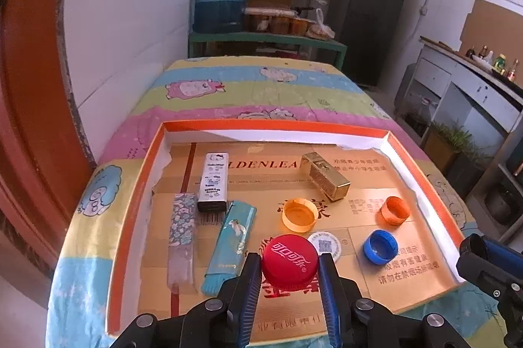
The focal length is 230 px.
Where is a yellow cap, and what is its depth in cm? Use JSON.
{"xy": [300, 215], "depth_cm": 20.3}
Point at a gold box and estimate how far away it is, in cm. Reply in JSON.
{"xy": [326, 175], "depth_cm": 22.6}
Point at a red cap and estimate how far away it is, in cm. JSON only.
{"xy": [290, 262], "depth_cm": 11.6}
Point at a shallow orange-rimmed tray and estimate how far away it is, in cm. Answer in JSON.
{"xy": [421, 174], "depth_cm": 24.9}
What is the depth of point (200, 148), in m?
0.258
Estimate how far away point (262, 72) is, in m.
0.492
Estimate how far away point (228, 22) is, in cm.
87.2
